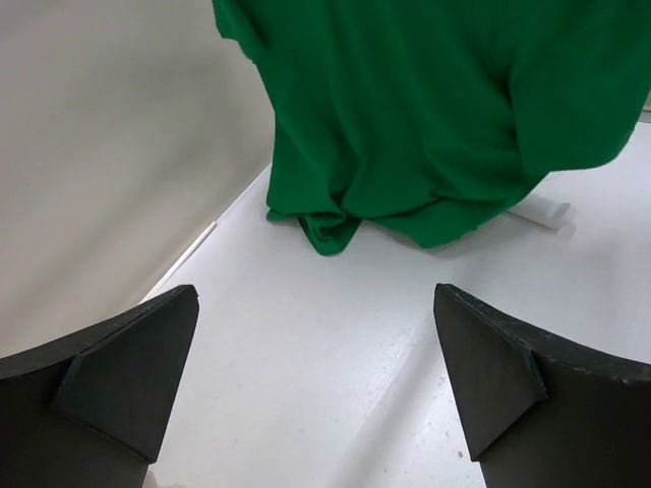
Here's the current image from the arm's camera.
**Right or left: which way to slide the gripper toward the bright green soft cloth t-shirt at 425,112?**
My answer: right.

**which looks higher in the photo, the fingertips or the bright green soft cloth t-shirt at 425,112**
In the photo, the bright green soft cloth t-shirt at 425,112 appears higher than the fingertips.

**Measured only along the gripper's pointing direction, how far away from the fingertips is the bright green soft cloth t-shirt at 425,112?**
336 mm along the approach axis.

